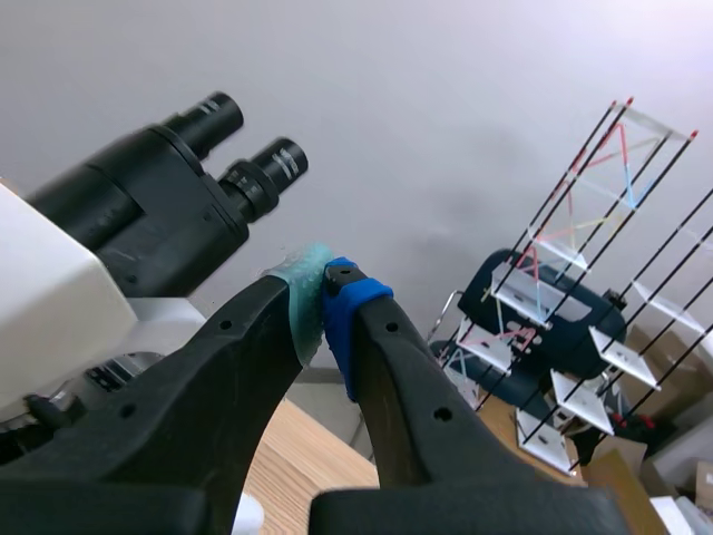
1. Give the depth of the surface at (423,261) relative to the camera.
~55.1 inches
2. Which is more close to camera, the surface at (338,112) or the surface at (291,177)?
The surface at (291,177)
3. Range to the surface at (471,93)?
~43.9 inches
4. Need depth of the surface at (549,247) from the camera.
~38.5 inches
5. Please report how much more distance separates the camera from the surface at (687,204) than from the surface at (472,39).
~10.0 inches
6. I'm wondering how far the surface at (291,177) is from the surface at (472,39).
~38.1 inches
